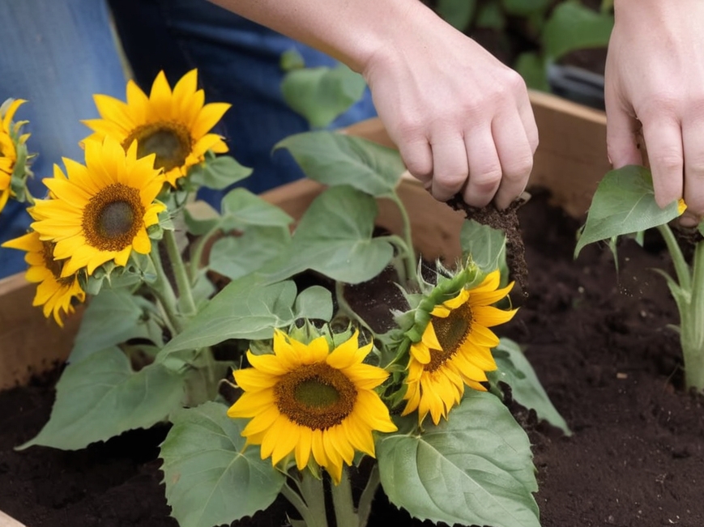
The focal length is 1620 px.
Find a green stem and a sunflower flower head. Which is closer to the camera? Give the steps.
Green stem: at (697, 320), depth ~ 109.1 cm
Sunflower flower head: at (311, 402), depth ~ 87.3 cm
Comparison: 87.3 < 109.1
Closer to the camera: sunflower flower head
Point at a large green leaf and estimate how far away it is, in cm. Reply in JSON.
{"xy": [466, 469], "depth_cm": 90.8}
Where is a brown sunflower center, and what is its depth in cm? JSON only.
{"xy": [316, 397], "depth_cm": 87.3}
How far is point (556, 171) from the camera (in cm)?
140.1
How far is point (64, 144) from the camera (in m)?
1.244
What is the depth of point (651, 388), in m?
1.132
